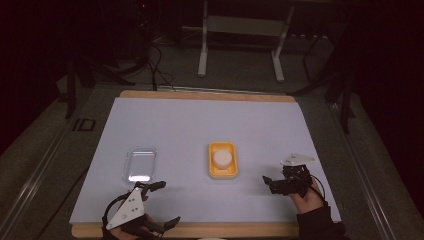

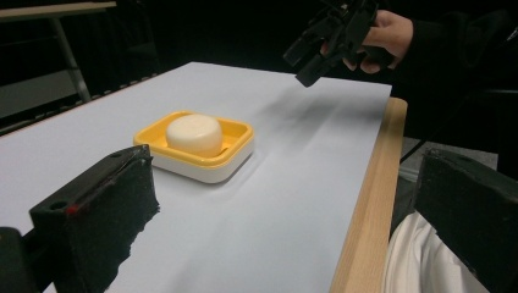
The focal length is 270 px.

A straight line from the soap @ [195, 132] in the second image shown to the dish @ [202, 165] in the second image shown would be 4 cm long.
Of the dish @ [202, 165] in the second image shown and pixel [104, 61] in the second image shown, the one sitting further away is pixel [104, 61] in the second image shown.
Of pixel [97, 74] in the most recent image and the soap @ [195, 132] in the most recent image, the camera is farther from pixel [97, 74] in the most recent image.
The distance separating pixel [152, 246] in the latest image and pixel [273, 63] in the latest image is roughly 75 cm.
